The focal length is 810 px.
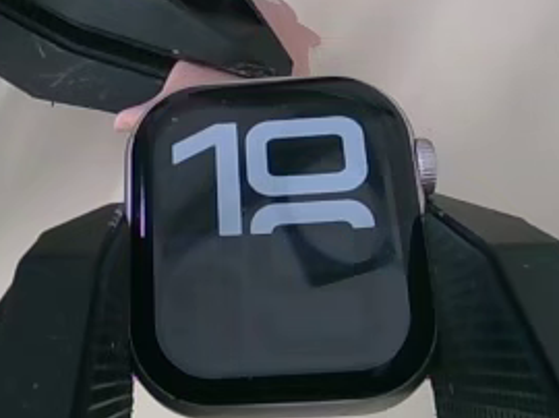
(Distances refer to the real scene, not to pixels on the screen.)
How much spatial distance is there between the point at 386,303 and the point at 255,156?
22mm

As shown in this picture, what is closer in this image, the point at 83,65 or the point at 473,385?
the point at 473,385

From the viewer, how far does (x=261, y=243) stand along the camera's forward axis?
9.3 cm

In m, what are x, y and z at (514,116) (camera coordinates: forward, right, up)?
(0.186, 0.052, 0.021)

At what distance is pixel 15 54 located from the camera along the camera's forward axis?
0.404 feet

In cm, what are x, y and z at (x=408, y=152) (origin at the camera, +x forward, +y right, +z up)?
(9.9, 1.5, 0.7)

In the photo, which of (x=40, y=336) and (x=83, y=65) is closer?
(x=40, y=336)

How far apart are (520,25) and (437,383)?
118 mm

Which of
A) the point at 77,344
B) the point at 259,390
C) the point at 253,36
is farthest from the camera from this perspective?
the point at 253,36

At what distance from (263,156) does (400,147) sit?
1.6cm

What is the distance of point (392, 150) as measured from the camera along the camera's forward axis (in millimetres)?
98

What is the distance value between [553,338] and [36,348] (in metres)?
0.043

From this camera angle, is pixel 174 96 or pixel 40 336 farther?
pixel 174 96

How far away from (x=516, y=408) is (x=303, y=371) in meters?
0.025

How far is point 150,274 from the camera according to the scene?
0.092 meters

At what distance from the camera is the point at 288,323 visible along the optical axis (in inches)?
3.58

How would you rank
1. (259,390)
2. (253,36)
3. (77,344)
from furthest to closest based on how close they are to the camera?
(253,36) > (259,390) > (77,344)

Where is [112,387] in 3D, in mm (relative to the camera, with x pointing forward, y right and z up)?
(76, -16, -17)

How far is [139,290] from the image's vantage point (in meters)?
0.091

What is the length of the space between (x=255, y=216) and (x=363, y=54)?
0.126 m

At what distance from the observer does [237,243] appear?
0.093m

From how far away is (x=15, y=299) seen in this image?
7.4cm

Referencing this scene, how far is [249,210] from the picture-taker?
0.094 meters
